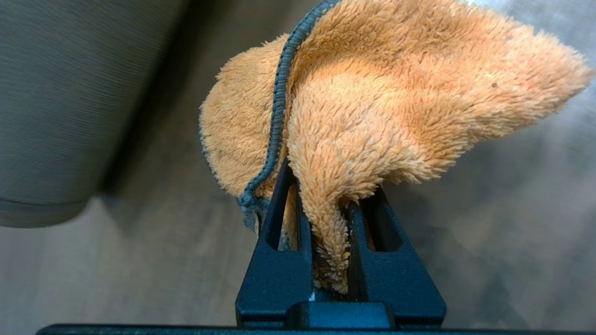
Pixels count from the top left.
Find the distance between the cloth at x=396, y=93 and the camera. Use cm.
~9.1 centimetres
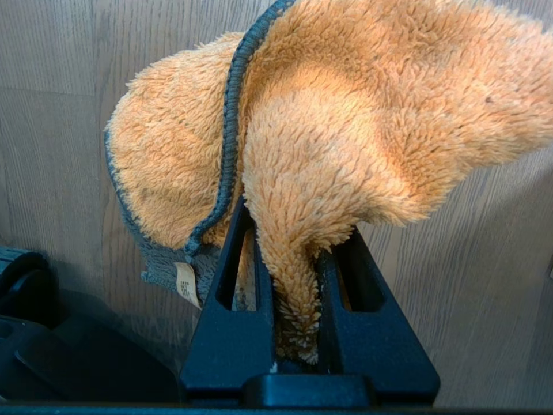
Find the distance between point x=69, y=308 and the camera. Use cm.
~52.3 centimetres
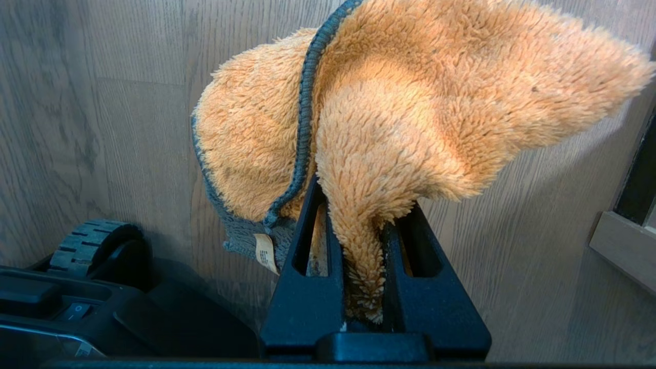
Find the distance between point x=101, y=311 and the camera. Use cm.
~32.4 centimetres
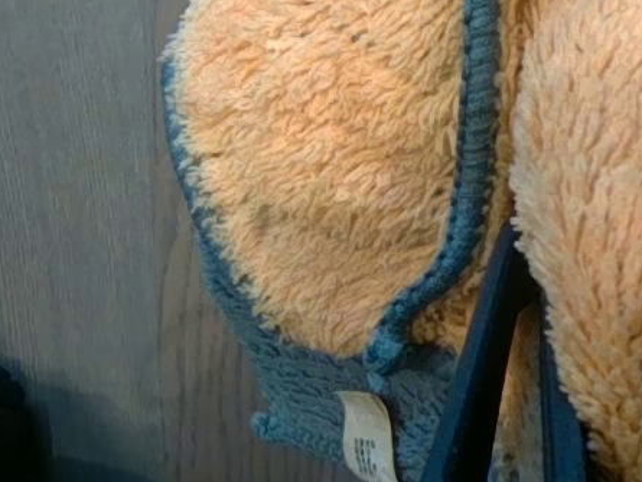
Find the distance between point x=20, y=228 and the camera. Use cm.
~54.5 centimetres
